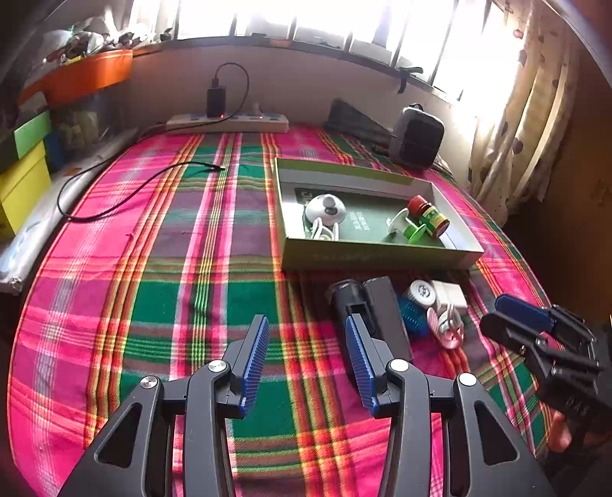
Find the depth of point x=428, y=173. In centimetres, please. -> 48.0 centimetres
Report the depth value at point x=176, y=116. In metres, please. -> 0.383 metres
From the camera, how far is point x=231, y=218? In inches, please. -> 8.9 inches
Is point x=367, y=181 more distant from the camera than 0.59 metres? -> no
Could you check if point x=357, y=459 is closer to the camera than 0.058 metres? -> no
